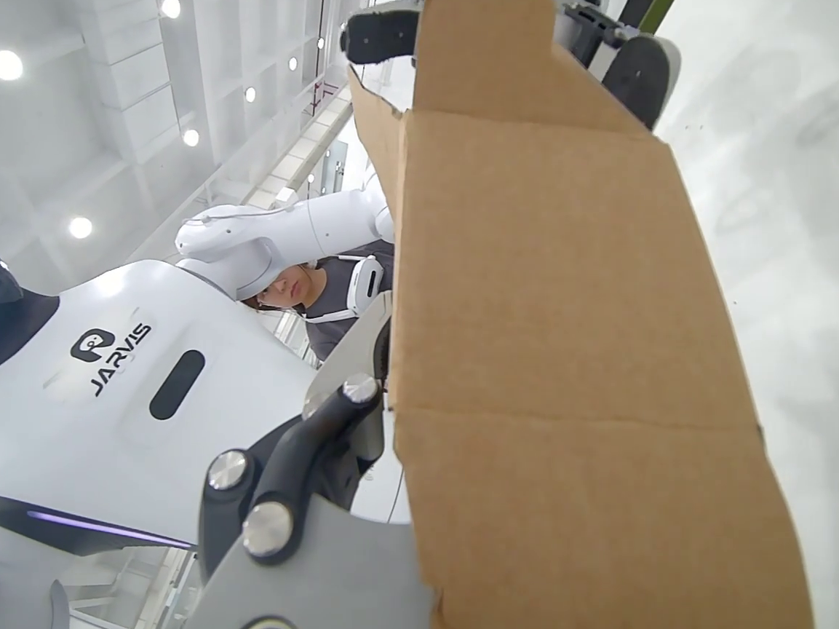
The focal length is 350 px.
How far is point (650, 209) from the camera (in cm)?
8.2
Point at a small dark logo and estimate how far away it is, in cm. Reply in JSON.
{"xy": [95, 338], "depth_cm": 29.5}
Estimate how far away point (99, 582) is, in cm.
364.7
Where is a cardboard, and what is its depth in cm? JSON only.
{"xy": [600, 509], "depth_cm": 5.2}
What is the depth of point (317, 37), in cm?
634.4
